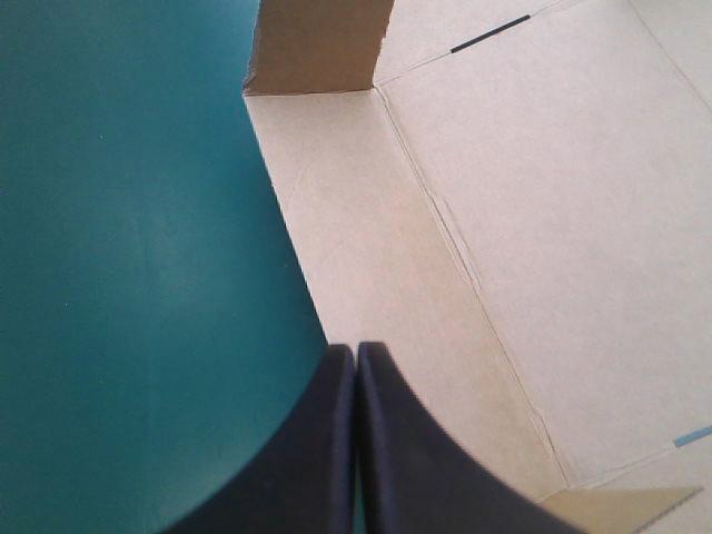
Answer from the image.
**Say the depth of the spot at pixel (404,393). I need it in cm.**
approx. 9.4 centimetres

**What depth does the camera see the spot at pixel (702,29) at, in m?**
approx. 0.355 metres

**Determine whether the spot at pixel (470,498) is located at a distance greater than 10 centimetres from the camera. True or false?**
false

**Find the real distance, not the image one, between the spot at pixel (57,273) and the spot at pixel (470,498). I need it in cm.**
approx. 39.5 centimetres

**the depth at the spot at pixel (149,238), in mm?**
approx. 386 millimetres

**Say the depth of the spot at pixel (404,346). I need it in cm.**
approx. 31.0 centimetres

